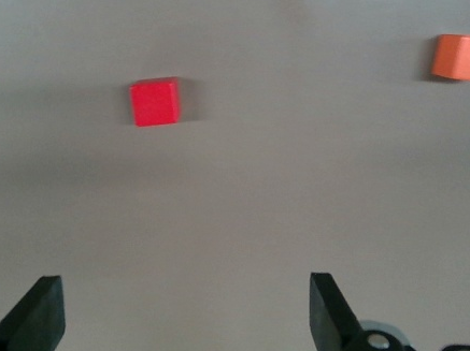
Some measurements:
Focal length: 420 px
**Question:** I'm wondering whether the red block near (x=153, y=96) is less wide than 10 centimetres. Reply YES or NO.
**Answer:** YES.

